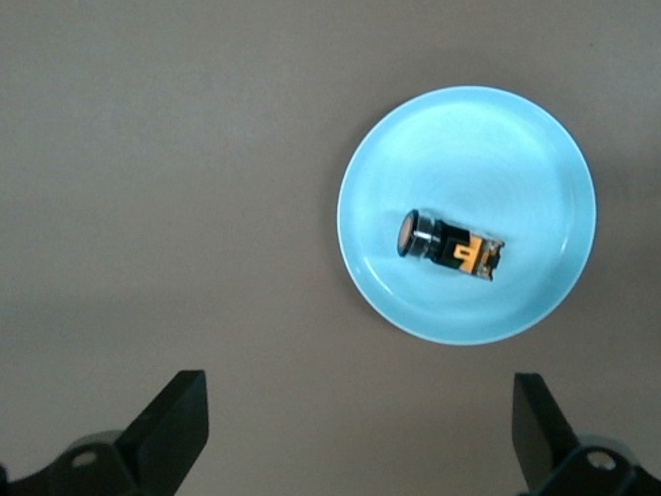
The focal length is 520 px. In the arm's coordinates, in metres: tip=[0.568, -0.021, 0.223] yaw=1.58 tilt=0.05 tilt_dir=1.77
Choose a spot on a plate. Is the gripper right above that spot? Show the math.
Plate: at (528, 164)
Spot straight below the gripper: (364, 266)
Gap right in the picture ≈ 0.123 m
Gap up in the picture ≈ 0.072 m
Picture right, in the arm's axes = (cos(yaw), sin(yaw)) = (cos(1.58), sin(1.58)) = (-0.009, 1.000)
Picture up, in the arm's axes = (-sin(yaw), cos(yaw)) = (-1.000, -0.009)
Move = gap right × picture right + gap up × picture up = 0.123 × (-0.009, 1.000) + 0.072 × (-1.000, -0.009) = (-0.073, 0.122) m
Goal = tip + move = (0.568, -0.021) + (-0.073, 0.122) = (0.495, 0.101) m
Length of the move = √((-0.073)² + 0.122²) = 0.142 m
Lined up (within 0.02 m)? 0.142 ≥ 0.02, so no
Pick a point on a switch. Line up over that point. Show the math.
Switch: at (453, 246)
Spot straight below the gripper: (364, 266)
Gap right in the picture ≈ 0.061 m
Gap up in the picture ≈ 0.017 m
Picture right, in the arm's axes = (cos(yaw), sin(yaw)) = (cos(1.58), sin(1.58)) = (-0.009, 1.000)
Picture up, in the arm's axes = (-sin(yaw), cos(yaw)) = (-1.000, -0.009)
Move = gap right × picture right + gap up × picture up = 0.061 × (-0.009, 1.000) + 0.017 × (-1.000, -0.009) = (-0.018, 0.061) m
Goal = tip + move = (0.568, -0.021) + (-0.018, 0.061) = (0.550, 0.040) m
Length of the move = √((-0.018)² + 0.061²) = 0.064 m
Lined up before moving (within 0.02 m)? 0.064 ≥ 0.02, so no
